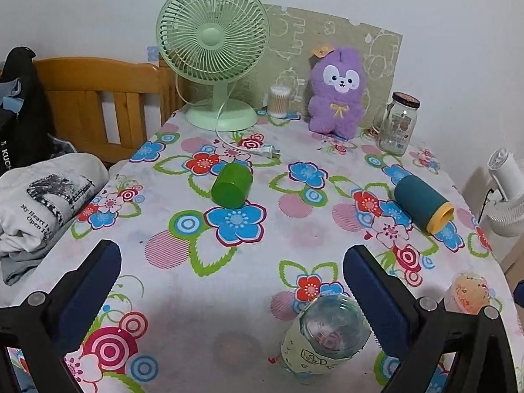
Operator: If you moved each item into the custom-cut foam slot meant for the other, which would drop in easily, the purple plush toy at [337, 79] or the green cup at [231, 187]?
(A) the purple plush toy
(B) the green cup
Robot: B
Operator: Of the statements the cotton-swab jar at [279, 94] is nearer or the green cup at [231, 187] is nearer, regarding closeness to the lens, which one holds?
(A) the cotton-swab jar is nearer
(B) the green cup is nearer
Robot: B
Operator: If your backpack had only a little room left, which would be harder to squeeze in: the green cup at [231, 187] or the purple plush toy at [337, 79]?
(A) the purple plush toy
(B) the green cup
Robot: A
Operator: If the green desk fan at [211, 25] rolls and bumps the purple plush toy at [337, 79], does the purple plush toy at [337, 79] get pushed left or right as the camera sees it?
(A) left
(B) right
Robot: B
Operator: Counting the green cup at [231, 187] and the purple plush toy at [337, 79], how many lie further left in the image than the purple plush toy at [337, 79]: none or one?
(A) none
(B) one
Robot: B
